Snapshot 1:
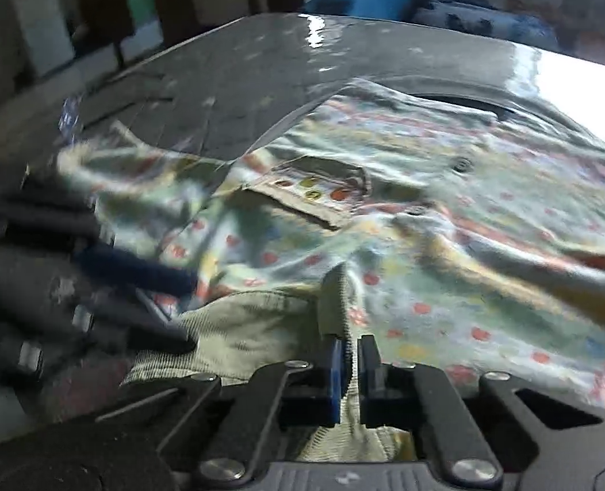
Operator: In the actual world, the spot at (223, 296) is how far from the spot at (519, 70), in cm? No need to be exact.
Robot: 45
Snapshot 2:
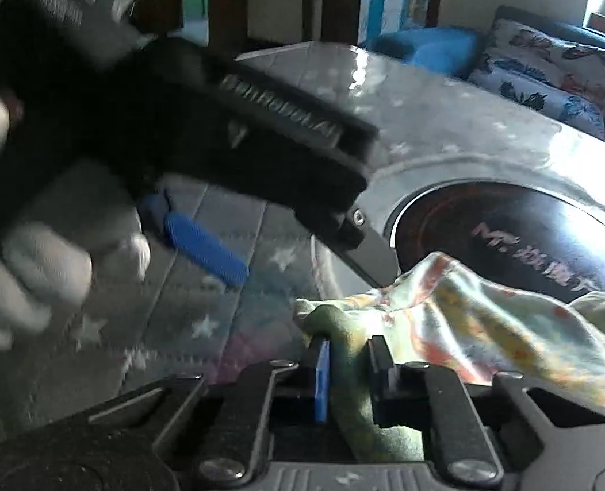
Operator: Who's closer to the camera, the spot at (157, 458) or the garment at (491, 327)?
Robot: spot at (157, 458)
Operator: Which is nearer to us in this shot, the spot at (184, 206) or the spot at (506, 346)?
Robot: spot at (506, 346)
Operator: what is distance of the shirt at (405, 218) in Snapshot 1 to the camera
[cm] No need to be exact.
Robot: 27
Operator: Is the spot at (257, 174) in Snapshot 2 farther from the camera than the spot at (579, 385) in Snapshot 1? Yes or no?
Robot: No.
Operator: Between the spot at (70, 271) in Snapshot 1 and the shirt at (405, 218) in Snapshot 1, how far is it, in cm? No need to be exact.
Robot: 20
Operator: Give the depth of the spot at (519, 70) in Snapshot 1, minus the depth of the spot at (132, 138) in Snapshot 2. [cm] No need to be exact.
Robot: 32
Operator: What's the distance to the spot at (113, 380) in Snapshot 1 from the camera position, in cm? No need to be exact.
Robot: 23
